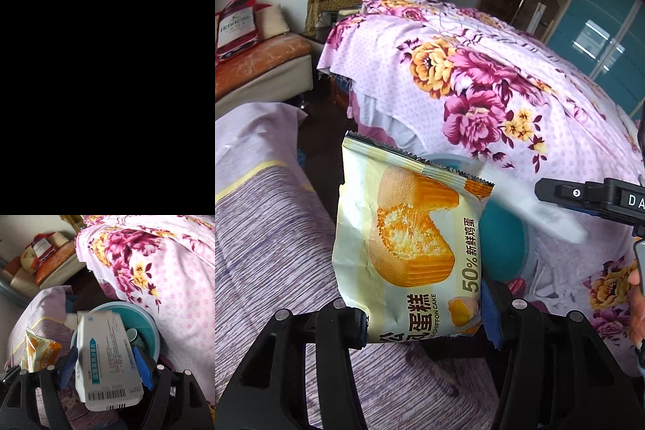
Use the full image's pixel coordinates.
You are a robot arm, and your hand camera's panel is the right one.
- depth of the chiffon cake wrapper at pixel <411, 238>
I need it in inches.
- 3.7in
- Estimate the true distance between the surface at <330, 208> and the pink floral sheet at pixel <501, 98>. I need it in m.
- 0.738m
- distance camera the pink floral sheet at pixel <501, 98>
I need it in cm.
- 25.4cm
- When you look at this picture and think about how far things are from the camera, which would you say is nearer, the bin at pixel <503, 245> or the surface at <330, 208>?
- the bin at pixel <503, 245>
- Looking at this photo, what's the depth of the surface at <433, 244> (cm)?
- 9.4cm
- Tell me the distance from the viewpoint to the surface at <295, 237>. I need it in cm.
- 15.0cm
